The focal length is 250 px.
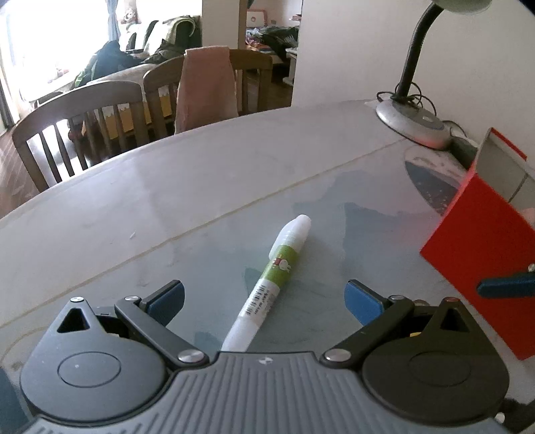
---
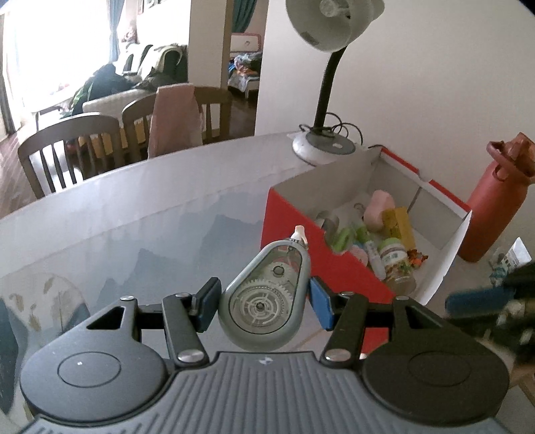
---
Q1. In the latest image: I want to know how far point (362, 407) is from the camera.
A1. 1.5 inches

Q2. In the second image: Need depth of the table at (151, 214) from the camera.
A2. 14.9 inches

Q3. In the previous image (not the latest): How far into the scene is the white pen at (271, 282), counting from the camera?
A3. 7.0 inches

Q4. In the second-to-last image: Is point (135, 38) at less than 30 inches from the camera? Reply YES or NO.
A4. NO

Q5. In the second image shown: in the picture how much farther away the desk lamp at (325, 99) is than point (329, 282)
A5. 10.6 inches

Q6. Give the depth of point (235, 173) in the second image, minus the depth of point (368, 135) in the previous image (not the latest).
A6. 4.1 inches

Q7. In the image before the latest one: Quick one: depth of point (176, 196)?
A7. 10.0 inches

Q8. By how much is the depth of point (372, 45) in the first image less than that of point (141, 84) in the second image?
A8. 32.8 inches

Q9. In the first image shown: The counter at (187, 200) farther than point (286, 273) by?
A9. 2.5 inches

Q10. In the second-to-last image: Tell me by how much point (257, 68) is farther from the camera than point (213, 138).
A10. 15.9 inches

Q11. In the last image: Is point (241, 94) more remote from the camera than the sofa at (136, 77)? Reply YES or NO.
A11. YES

